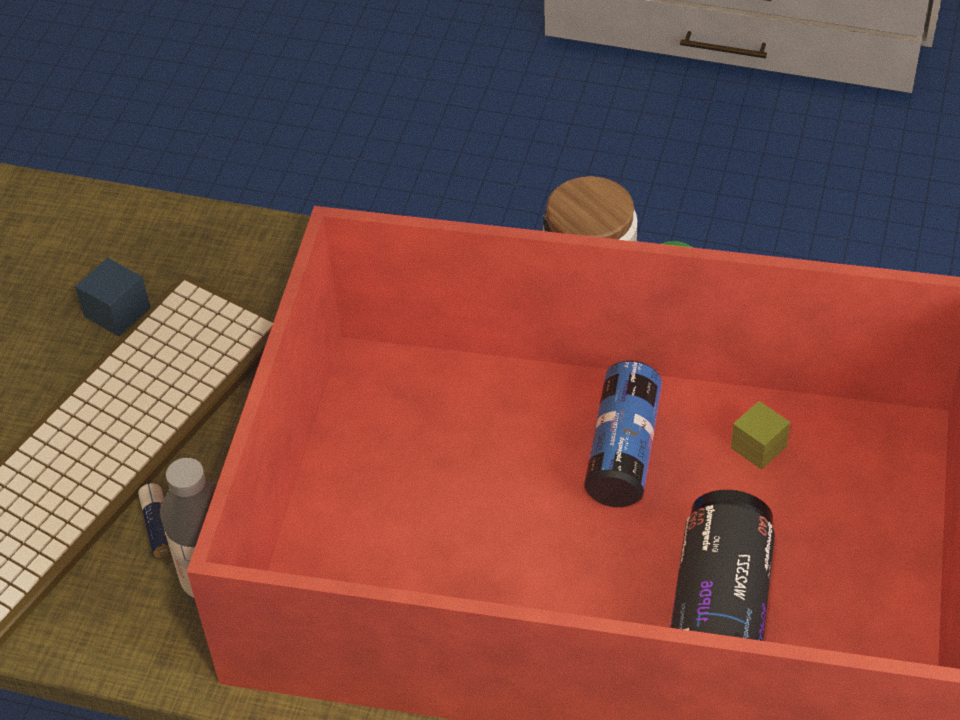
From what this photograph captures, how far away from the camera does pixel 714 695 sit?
4.644ft

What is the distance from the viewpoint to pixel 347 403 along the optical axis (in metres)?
1.74

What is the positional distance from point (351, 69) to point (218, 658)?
2.12m

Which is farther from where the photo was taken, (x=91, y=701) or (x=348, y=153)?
(x=348, y=153)

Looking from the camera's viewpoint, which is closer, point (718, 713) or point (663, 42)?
point (718, 713)

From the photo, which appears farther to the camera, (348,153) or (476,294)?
(348,153)

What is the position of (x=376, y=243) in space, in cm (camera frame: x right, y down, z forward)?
(-9.4, -10.6, 168.1)

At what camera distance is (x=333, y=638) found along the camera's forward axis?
146.0cm

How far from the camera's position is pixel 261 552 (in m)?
1.59

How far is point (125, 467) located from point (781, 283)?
2.012ft

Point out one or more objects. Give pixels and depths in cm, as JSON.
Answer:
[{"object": "can", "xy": [623, 434], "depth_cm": 163.7}, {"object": "jar", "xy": [725, 566], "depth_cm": 151.6}]

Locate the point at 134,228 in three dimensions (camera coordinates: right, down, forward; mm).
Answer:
(-356, -135, 1905)

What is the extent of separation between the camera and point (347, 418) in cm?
172.9

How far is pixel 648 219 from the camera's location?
125.95 inches

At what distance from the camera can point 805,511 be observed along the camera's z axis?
1640 mm

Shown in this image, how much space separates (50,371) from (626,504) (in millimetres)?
576

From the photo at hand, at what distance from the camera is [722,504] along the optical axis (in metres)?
1.56

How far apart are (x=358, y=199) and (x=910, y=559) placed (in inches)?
71.49
